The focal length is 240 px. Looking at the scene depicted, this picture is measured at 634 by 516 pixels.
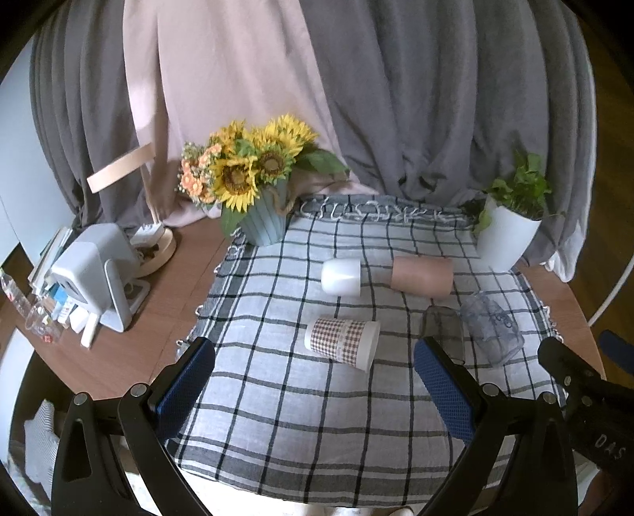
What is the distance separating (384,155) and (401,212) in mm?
154

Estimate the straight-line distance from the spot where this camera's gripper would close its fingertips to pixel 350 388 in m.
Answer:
0.225

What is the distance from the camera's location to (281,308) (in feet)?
1.363

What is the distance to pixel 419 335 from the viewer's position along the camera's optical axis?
1.177 ft

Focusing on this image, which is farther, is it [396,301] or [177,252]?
[177,252]

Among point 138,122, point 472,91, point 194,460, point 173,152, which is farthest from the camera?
point 173,152

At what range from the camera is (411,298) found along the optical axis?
41.5cm

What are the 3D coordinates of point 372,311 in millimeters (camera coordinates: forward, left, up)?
(398, -98, -70)

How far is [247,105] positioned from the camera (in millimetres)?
449

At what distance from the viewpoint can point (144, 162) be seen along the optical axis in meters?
0.394

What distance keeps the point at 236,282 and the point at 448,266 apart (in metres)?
0.392

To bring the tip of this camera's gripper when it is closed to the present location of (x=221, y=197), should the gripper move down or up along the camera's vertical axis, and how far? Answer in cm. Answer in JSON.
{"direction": "up", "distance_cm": 15.4}

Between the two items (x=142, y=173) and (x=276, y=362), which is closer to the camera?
(x=276, y=362)

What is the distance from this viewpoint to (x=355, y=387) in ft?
1.005

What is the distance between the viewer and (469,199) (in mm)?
550

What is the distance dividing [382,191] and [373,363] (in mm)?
443

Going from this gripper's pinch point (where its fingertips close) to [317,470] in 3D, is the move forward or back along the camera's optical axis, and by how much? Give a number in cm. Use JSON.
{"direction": "forward", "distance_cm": 9.3}

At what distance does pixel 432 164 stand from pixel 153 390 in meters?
0.607

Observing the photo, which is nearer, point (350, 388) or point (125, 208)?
point (350, 388)

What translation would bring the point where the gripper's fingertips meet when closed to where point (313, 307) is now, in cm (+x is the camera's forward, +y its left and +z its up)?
(28.1, 0.1, -3.0)

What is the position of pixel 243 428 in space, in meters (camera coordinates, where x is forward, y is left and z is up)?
(0.267, 0.095, -0.213)

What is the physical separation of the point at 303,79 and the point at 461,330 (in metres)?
0.573

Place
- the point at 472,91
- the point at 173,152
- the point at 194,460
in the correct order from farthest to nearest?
the point at 173,152
the point at 472,91
the point at 194,460

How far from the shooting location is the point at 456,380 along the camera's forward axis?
0.070m

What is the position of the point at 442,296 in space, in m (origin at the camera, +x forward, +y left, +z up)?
(0.379, -0.221, -0.047)

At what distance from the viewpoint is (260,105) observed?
455mm

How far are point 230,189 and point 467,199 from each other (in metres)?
0.589
